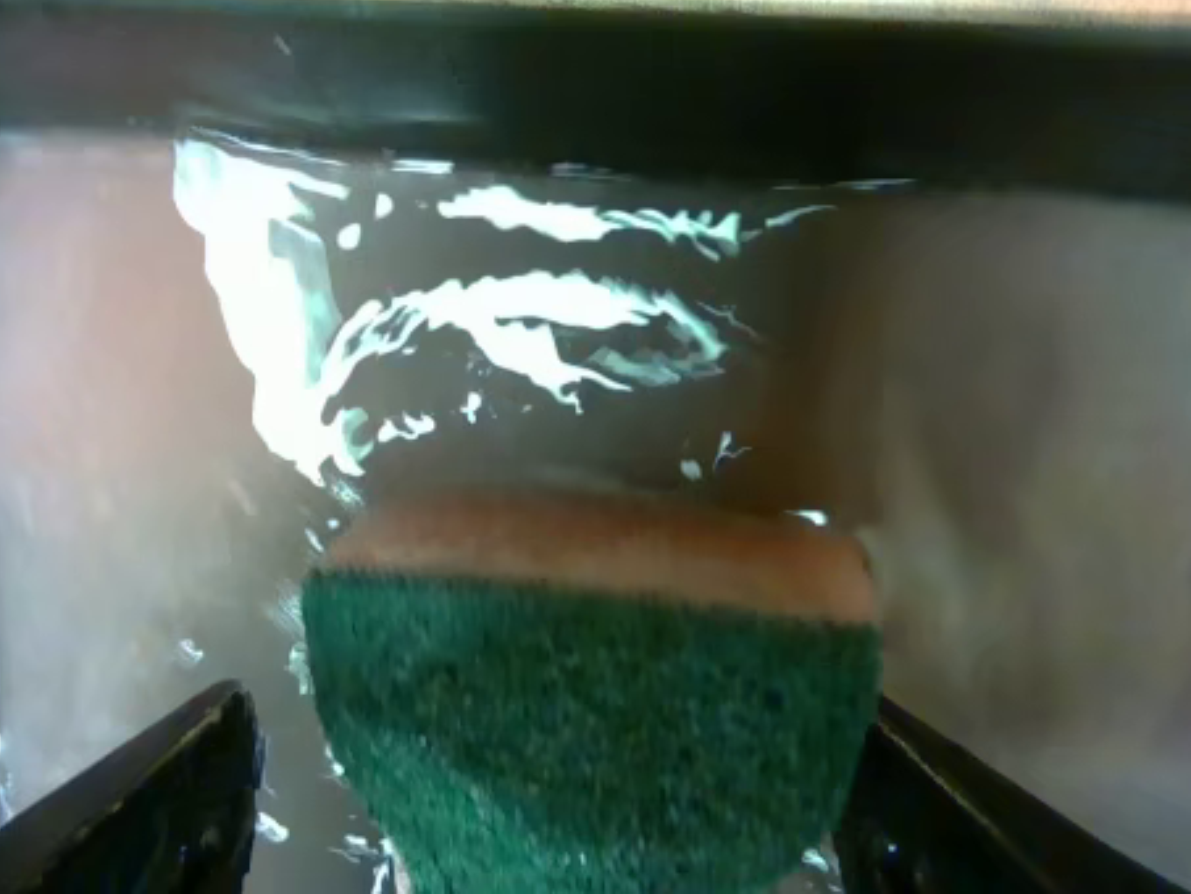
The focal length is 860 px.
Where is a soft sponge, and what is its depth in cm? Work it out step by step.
Location: (587, 711)
Opposite edges: (314, 688), (879, 688)
Span in the image = 879 - 314 = 565 px
Real span ≈ 5.5 cm
Distance = focal length · real span / span in the image = 860 · 5.5 / 565 = 8.4 cm
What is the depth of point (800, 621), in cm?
7.8
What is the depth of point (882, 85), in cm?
8.6
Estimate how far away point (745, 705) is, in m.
0.079
